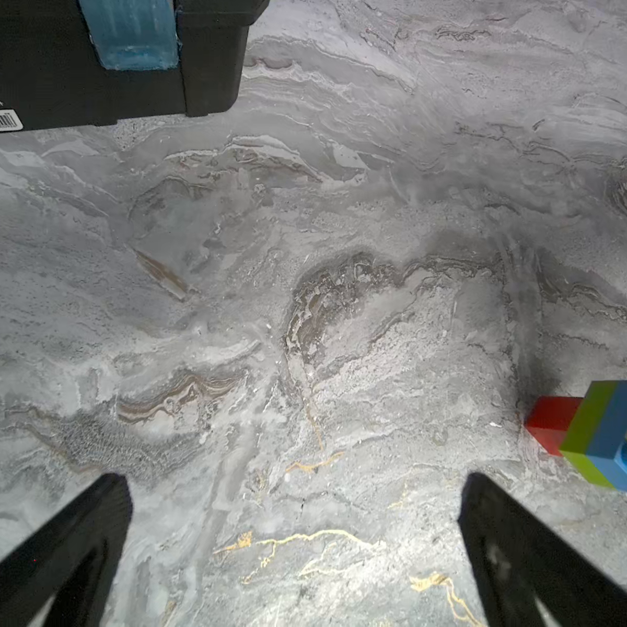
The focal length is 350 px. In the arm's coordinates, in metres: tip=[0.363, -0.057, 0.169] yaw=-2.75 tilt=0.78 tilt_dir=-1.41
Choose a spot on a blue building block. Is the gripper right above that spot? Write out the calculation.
Blue building block: pixel (616, 434)
Where the gripper would land: (245, 441)
Gap right in the picture ≈ 0.231 m
Gap up in the picture ≈ 0.005 m
Picture right, in the arm's axes = (cos(yaw), sin(yaw)) = (cos(-2.75), sin(-2.75)) = (-0.924, -0.382)
Picture up, in the arm's axes = (-sin(yaw), cos(yaw)) = (0.382, -0.924)
Move = gap right × picture right + gap up × picture up = 0.231 × (-0.924, -0.382) + 0.005 × (0.382, -0.924) = (-0.212, -0.093) m
New position = tip + move = (0.363, -0.057) + (-0.212, -0.093) = (0.151, -0.150) m
Length of the move = √((-0.212)² + (-0.093)²) = 0.232 m
Lined up (within 0.02 m)? 0.232 ≥ 0.02, so no
